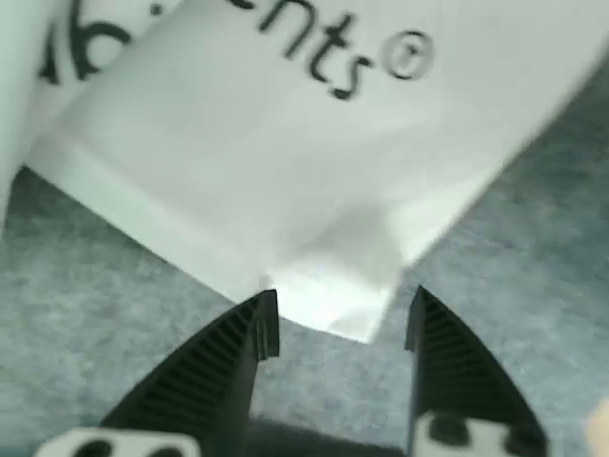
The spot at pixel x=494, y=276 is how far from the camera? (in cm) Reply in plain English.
The camera is 15.1 cm from the spot at pixel x=494, y=276.

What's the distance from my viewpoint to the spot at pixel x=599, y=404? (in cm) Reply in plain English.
It's 18.8 cm away.

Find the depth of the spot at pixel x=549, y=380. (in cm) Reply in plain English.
17.7 cm or so.

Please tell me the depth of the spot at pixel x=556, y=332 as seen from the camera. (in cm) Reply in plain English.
The spot at pixel x=556, y=332 sits about 16.6 cm away.

